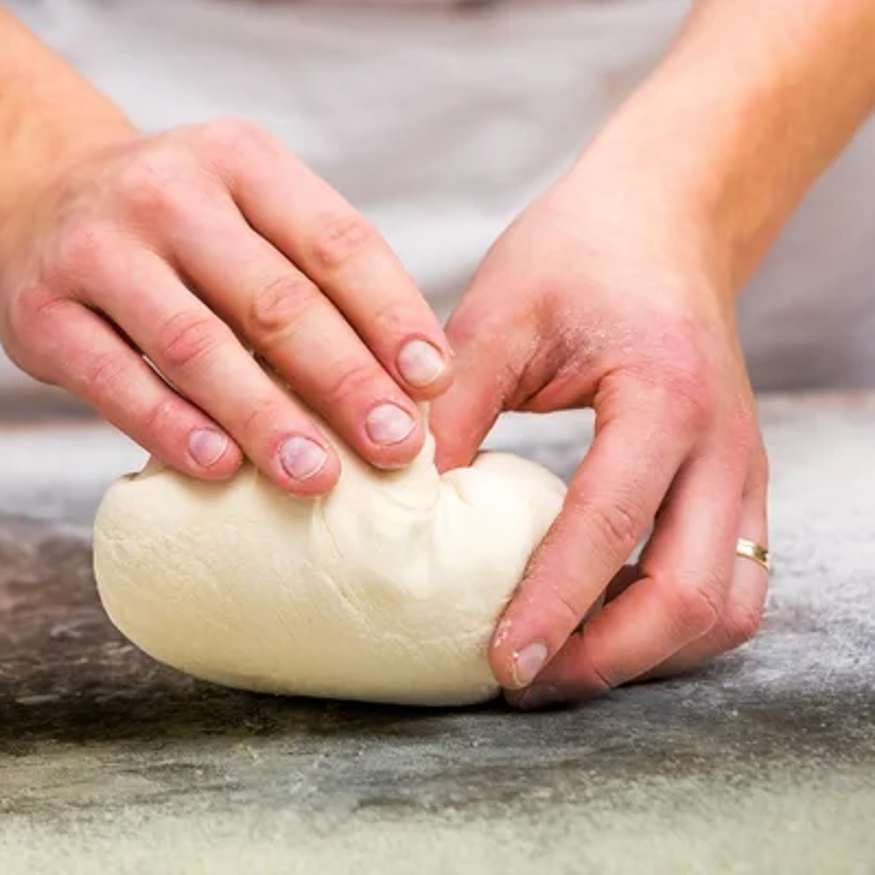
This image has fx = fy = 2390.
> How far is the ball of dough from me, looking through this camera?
698 mm
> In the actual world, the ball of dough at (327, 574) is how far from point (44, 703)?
103 mm
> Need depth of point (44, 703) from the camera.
732 mm
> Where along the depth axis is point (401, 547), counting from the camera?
696 mm
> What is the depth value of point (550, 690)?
707 mm
